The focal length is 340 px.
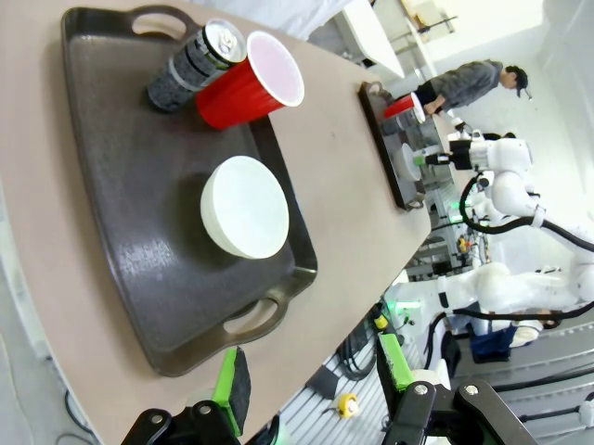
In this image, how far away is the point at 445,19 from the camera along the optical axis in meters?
2.940

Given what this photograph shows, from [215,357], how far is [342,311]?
30.5cm

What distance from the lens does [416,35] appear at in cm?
304.5

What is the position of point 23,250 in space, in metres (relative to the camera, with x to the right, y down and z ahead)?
(-0.215, 0.017, 0.212)

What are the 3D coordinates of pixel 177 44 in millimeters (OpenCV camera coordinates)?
(-152, -251, 392)

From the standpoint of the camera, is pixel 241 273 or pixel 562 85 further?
pixel 562 85

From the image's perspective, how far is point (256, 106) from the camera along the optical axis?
363 millimetres

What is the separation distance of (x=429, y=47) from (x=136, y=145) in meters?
3.799

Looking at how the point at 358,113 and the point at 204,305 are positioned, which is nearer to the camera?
the point at 204,305

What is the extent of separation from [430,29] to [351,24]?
8.395ft

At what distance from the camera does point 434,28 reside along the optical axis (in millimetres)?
3032

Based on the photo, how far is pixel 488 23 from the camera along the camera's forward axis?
2716 millimetres

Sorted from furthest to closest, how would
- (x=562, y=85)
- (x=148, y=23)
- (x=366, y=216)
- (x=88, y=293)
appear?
1. (x=562, y=85)
2. (x=366, y=216)
3. (x=148, y=23)
4. (x=88, y=293)

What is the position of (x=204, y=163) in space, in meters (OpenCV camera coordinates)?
(-0.104, -0.081, 0.396)

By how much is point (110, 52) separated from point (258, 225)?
0.864 feet

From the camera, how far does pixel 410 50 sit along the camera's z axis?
317.0 centimetres

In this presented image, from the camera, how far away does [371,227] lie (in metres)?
0.791

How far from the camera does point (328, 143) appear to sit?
702 millimetres

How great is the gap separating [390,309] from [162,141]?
1.005m

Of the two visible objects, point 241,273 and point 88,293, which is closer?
point 88,293

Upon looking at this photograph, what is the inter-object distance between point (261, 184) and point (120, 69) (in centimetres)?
21.3

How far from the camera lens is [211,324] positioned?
361mm

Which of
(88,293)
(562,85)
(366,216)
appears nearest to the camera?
(88,293)
